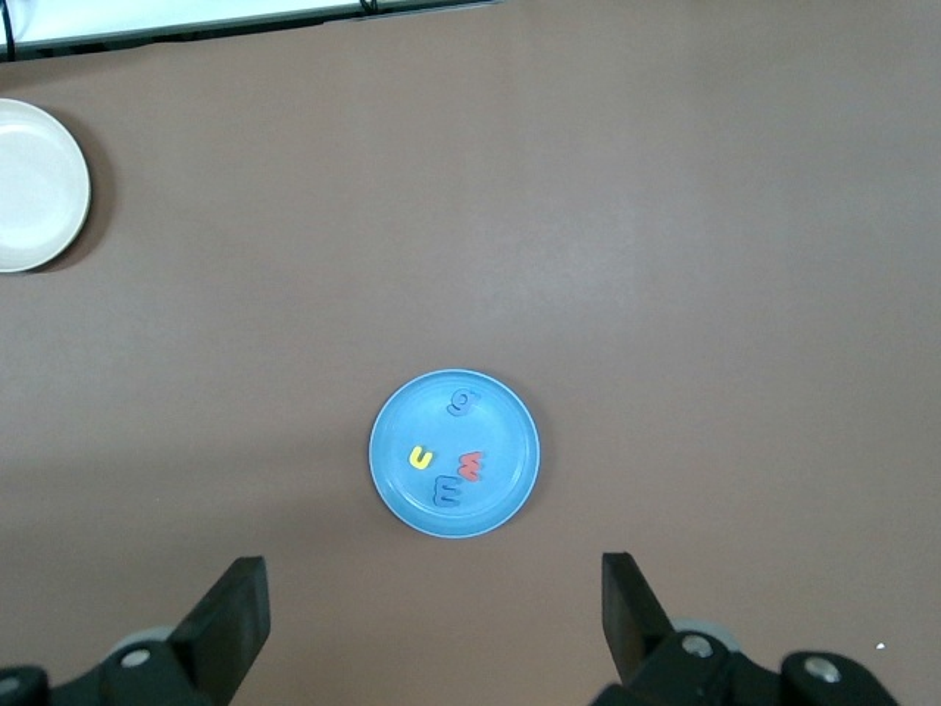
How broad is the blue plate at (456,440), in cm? Approximately 19.7 cm
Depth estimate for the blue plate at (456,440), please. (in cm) Approximately 68.0 cm
